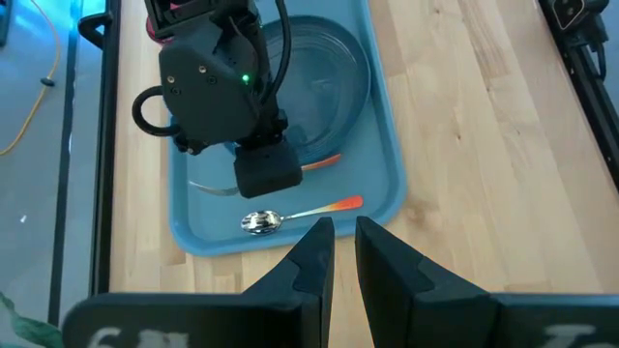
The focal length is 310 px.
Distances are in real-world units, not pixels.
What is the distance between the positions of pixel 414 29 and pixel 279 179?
1.107ft

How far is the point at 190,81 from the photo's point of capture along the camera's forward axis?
0.710 feet

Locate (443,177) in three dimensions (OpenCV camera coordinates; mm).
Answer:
(169, 0, 403)

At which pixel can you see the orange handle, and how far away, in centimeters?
(325, 162), 44.1 centimeters

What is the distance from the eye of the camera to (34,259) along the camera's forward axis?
163.6 cm

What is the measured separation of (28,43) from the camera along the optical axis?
208.5cm

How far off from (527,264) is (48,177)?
223.4cm

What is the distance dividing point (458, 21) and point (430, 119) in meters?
0.158

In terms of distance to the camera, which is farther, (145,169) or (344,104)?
(145,169)

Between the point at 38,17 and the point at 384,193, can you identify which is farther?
the point at 38,17

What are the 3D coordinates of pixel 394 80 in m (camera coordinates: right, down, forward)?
(0.119, -0.140, 0.454)

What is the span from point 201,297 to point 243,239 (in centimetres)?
41.7

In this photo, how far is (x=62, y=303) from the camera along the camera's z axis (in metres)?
1.522

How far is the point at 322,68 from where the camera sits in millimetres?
477

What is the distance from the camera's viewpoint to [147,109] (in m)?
0.562

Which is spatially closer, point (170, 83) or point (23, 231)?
point (170, 83)

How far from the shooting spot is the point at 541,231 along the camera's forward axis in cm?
36.1

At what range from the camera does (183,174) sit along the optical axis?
1.619 feet
